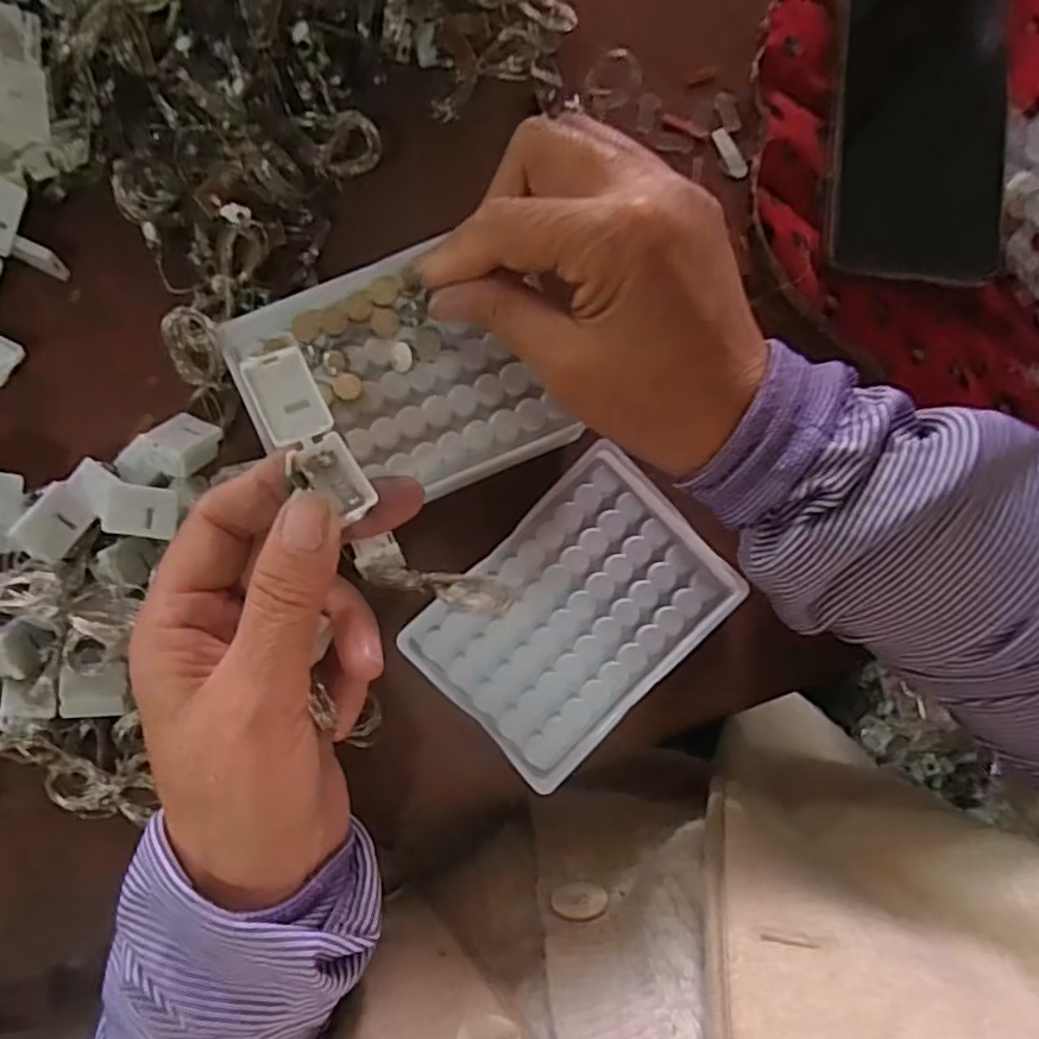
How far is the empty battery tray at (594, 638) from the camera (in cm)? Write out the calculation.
Edges: (467, 716), (679, 511)
True size: about 13.0 cm
Size in pixels = sqrt((679 - 467)^2 + (716 - 511)^2) = 295 px
Focal length: about 710 px
Depth = focal length * true size / size in pixels = 710 * 13.0 / 295 = 31.3 cm
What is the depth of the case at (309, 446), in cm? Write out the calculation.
Edges: (260, 356), (351, 526)
True size: about 5.8 cm
Size in pixels = sqrt((351 - 260)^2 + (526 - 356)^2) = 193 px
Depth = focal length * true size / size in pixels = 710 * 5.8 / 193 = 21.3 cm
